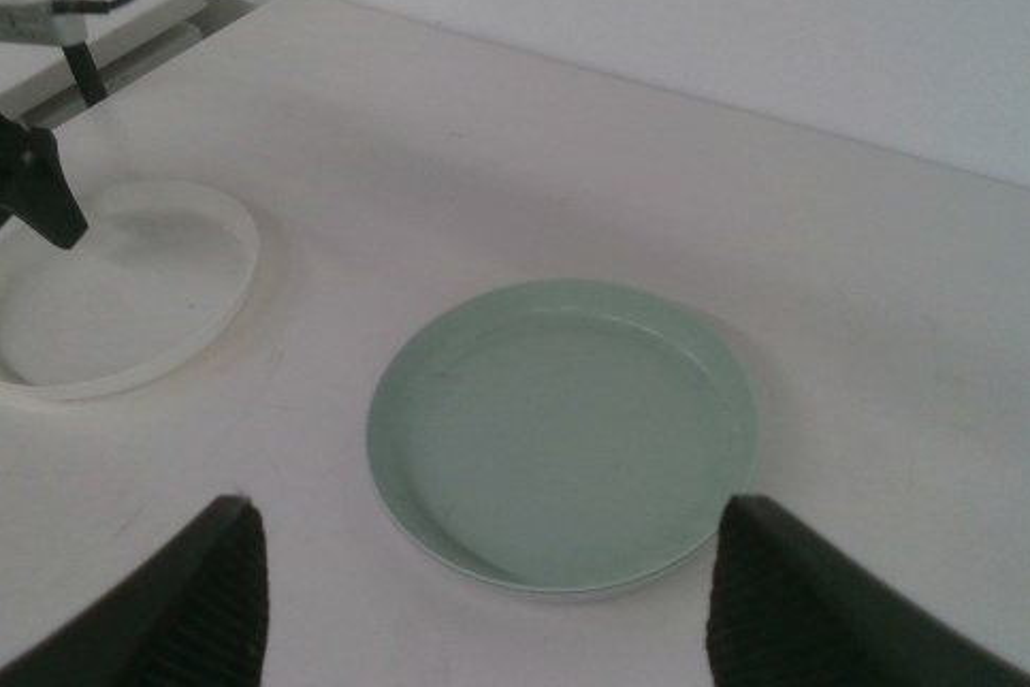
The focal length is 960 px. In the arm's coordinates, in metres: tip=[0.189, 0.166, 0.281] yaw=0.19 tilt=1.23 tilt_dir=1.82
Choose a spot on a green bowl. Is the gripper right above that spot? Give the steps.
Green bowl: at (559, 427)
Going straight down, the gripper lands: below the picture
Error right in the picture ~ 0.012 m
Error up in the picture ~ 0.255 m
Picture right, in the arm's axes = (cos(yaw), sin(yaw)) = (cos(0.19), sin(0.19)) = (0.982, 0.189)
Picture up, in the arm's axes = (-sin(yaw), cos(yaw)) = (-0.189, 0.982)
Move = error right * picture right + error up * picture up = 0.012 * (0.982, 0.189) + 0.255 * (-0.189, 0.982) = (-0.036, 0.253) m
New position = tip + move = (0.189, 0.166) + (-0.036, 0.253) = (0.153, 0.419) m
Distance to move = sqrt((-0.036)**2 + 0.253**2) = 0.256 m
Lined up (within 0.02 m)? 0.256 >= 0.02, so no
